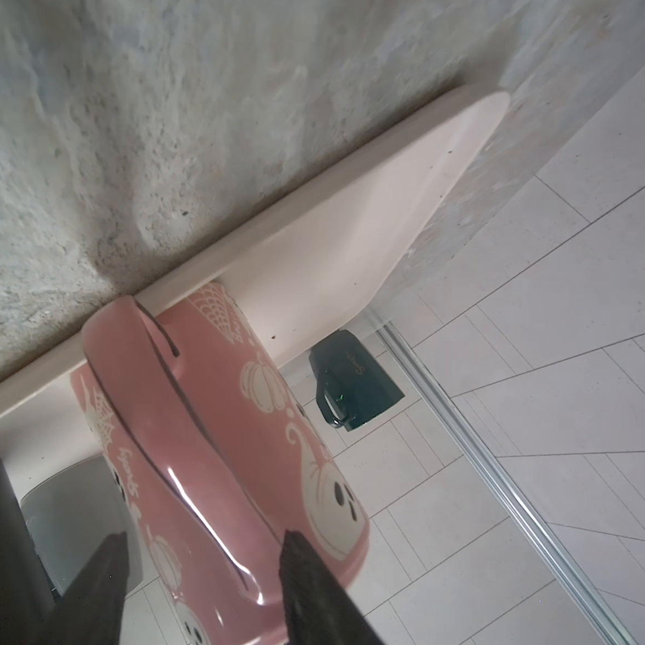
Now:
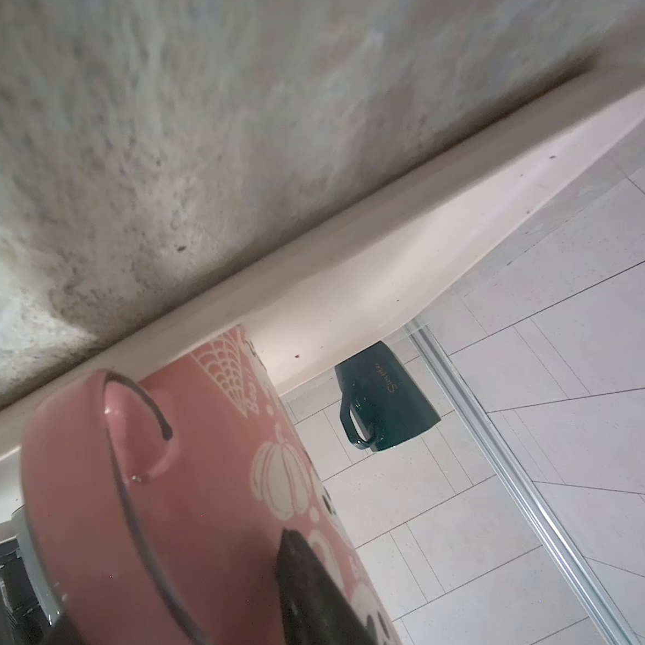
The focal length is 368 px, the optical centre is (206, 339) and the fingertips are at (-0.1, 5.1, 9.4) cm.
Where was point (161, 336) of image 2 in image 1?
[168, 284]
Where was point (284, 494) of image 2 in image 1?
[266, 397]
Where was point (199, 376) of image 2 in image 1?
[196, 315]
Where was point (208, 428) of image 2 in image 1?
[205, 351]
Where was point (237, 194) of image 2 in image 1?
[222, 172]
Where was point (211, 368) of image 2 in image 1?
[204, 309]
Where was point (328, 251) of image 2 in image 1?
[287, 215]
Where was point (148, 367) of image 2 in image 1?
[160, 306]
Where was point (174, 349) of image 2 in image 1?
[178, 292]
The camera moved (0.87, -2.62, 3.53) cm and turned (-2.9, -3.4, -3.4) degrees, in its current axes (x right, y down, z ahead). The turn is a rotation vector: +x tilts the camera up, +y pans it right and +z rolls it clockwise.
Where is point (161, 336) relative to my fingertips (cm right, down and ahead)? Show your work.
In image 1: (168, 284)
Lens distortion: small
Without the rotation = (168, 284) rotated by (2.9, 3.4, 3.4) degrees = (194, 264)
Parallax in y = 264 - 336 = -72 px
Pixels from centre = 264 - 339 = -75 px
Depth = (focal length * move down - pixels from centre * move ahead) / parallax = (368 * (-2.62) - (-75) * 3.53) / (-72) = (-964.16 - (-264.75)) / (-72) = -699.41 / (-72) = 9.7 cm
Right of the camera = (x - centre x) * depth / focal length = (161 - 206) * 9.7 / 368 = -1.2 cm
Down from the camera = (y - centre y) * depth / focal length = (336 - 339) * 9.7 / 368 = -0.1 cm
Offset = (right, down, depth) - fingertips = (-1.2, -0.1, 9.7) - (-0.1, 5.1, 9.4) = (-1.1, -5.2, 0.3) cm
Between the fingers? no
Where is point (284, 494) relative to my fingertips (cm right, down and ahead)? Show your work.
In image 1: (266, 397)
Lens distortion: small
Without the rotation = (266, 397) rotated by (2.9, 3.4, 3.4) degrees = (285, 383)
Parallax in y = 383 - 494 = -111 px
Pixels from centre = 383 - 339 = 44 px
Depth = (focal length * move down - pixels from centre * move ahead) / parallax = (368 * (-2.62) - 44 * 3.53) / (-111) = (-964.16 - 155.32) / (-111) = -1119.48 / (-111) = 10.1 cm
Right of the camera: about 2.2 cm
Down from the camera: about 4.0 cm
Offset = (right, down, depth) - fingertips = (2.2, 4.0, 10.1) - (-0.1, 5.1, 9.4) = (2.3, -1.1, 0.7) cm
Between the fingers? maybe
